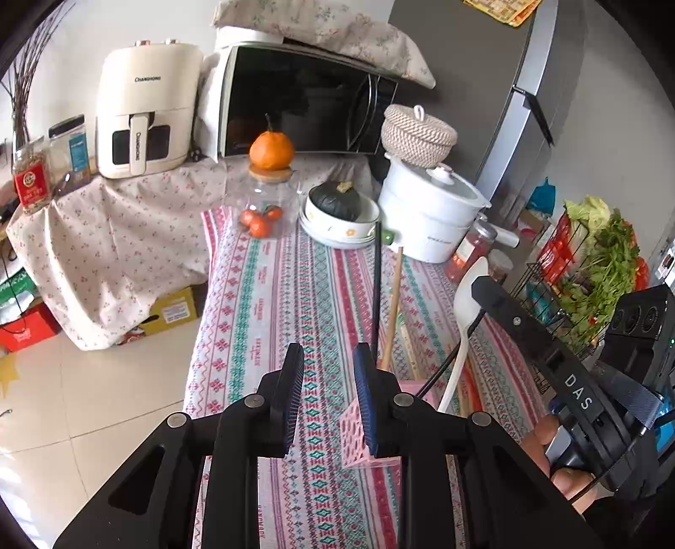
(1) I need to know which is nearer the camera, pixel [191, 334] or pixel [432, 231].
Solution: pixel [432, 231]
(2) Need the farther of pixel [313, 454] and pixel [368, 326] from the camera.
Solution: pixel [368, 326]
(3) Tell me how far into the scene pixel [145, 302] sits, measured from the camera. Answer in cm.
Solution: roughly 49 centimetres
(4) is pixel [302, 180] more distant from the lens than pixel [462, 379]
Solution: yes
